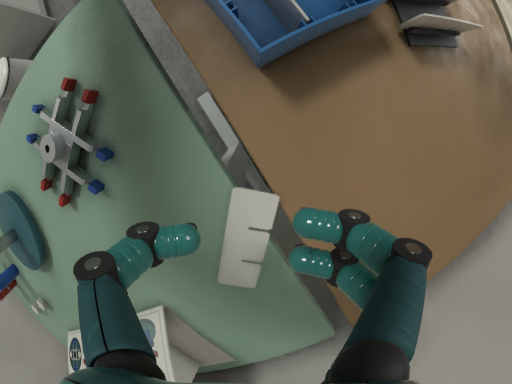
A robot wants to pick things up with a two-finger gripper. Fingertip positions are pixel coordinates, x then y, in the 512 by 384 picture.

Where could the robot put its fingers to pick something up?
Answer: [[445, 14], [463, 42]]

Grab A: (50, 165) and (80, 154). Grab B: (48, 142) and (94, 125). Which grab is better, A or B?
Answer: B

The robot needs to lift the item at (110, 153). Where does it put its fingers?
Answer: [[46, 129], [86, 157]]

